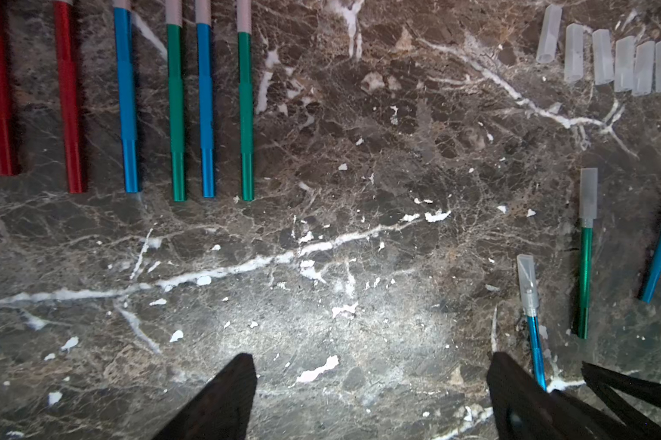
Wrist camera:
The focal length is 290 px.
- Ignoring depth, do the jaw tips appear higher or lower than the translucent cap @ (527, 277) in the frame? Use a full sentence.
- In the frame, the jaw tips appear lower than the translucent cap @ (527, 277).
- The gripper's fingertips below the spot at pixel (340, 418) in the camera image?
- No.
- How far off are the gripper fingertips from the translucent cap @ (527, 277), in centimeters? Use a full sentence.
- Measured from the fingertips, the translucent cap @ (527, 277) is 18.9 cm away.
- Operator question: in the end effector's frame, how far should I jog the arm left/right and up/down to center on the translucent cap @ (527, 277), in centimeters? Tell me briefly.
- Shift 12.8 cm right and 6.7 cm down.
